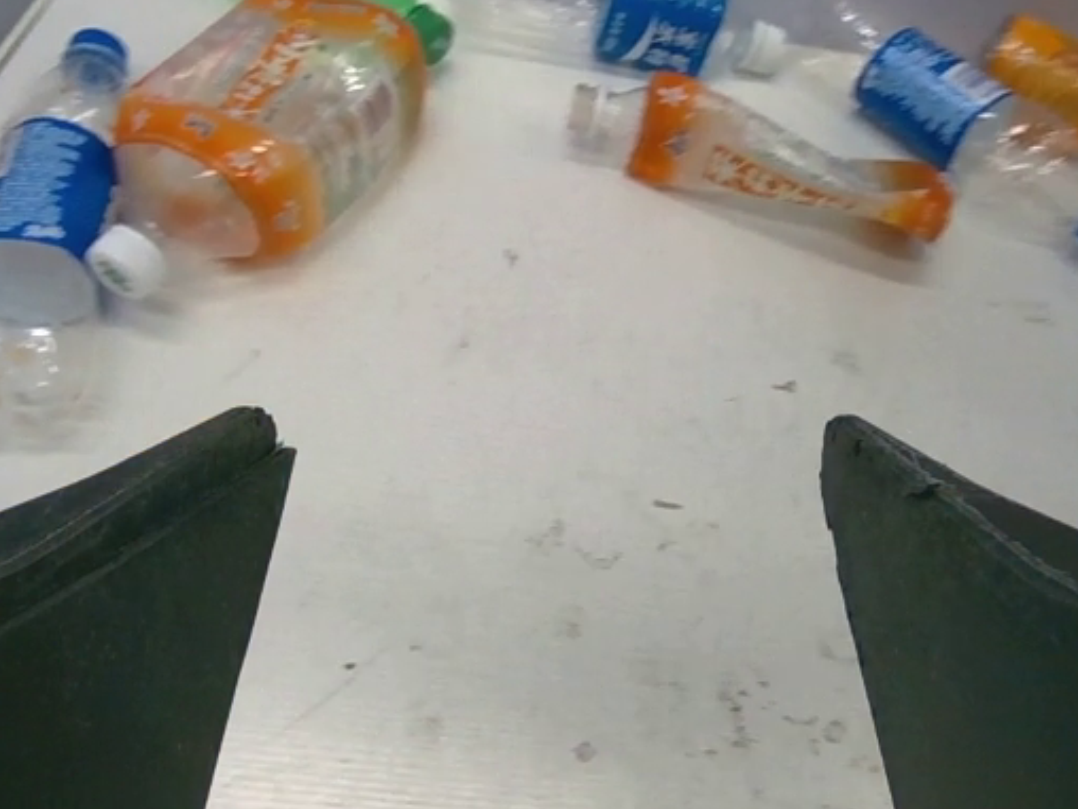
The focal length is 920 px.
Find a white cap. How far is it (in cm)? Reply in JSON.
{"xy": [124, 255], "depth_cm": 39.3}
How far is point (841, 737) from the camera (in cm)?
35.9
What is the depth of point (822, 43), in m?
0.596
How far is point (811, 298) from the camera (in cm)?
48.9
